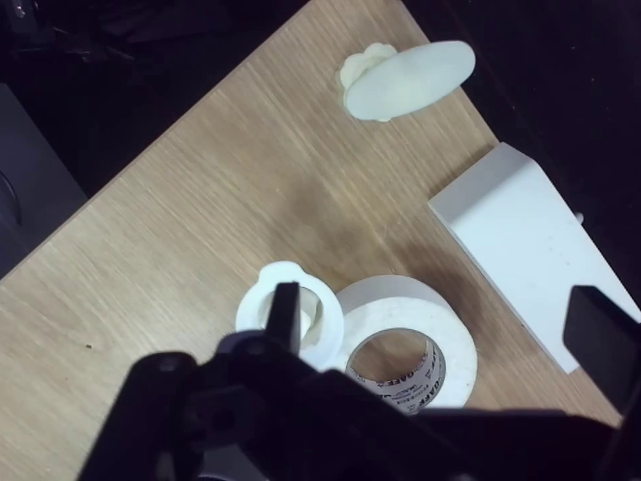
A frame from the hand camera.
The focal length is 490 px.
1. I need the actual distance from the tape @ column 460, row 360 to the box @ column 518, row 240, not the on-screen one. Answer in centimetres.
around 10.9 cm
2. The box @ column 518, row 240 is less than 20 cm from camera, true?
no
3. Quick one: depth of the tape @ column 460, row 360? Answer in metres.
around 0.390 m
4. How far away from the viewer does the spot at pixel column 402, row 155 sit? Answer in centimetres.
around 39.0 cm
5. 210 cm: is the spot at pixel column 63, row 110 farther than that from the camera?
no
